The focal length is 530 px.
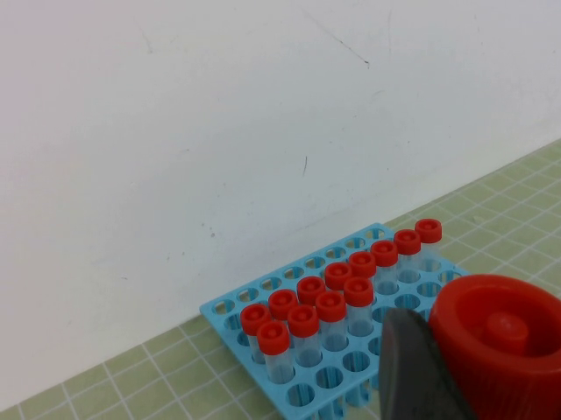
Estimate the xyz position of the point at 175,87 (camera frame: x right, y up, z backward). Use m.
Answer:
(-0.114, 0.138, -0.573)

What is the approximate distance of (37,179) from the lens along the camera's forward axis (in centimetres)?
54.2

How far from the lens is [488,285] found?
113mm

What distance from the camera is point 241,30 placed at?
0.58 metres

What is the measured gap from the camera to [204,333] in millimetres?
717

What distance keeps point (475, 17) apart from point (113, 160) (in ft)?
1.72

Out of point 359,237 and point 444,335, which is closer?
point 444,335

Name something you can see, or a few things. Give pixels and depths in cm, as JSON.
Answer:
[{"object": "red-capped test tube", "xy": [500, 346], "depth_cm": 10.5}]

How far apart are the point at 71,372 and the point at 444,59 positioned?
0.64 meters

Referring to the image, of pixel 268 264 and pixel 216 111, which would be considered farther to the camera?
pixel 268 264

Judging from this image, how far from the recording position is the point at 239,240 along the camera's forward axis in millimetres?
690

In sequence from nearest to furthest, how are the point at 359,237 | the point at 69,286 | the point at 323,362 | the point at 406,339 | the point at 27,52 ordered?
the point at 406,339 → the point at 27,52 → the point at 323,362 → the point at 69,286 → the point at 359,237

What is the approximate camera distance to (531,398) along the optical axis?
96 mm

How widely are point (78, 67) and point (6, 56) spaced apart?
0.204 feet

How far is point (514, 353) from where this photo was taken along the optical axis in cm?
10.4

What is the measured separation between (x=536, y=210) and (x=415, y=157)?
19.3cm

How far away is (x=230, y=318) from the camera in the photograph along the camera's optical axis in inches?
25.69

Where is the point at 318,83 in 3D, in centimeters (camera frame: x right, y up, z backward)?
(4.4, 16.3, -65.4)
